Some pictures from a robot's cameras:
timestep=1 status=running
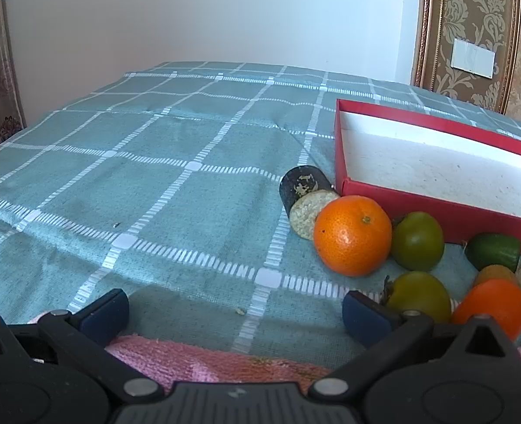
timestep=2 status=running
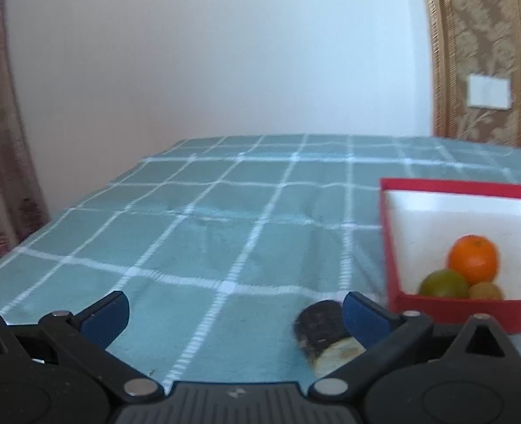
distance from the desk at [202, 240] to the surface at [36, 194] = 84.4 cm
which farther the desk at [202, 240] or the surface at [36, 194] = The surface at [36, 194]
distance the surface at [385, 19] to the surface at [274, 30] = 30.2 cm
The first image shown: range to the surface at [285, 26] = 74.7 cm
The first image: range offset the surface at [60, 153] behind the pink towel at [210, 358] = 15.8 cm
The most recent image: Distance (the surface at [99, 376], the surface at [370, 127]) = 87.3 cm
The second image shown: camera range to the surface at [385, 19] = 70.2 cm
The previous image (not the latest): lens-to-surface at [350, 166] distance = 26.5 cm
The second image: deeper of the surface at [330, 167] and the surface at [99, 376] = The surface at [330, 167]
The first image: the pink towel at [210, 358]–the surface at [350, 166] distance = 20.1 cm
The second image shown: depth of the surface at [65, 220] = 35.8 cm
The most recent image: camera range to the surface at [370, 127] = 82.3 cm
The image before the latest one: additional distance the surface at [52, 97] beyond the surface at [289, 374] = 68.1 cm
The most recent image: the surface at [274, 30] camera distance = 72.0 cm
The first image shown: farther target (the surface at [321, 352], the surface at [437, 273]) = The surface at [437, 273]
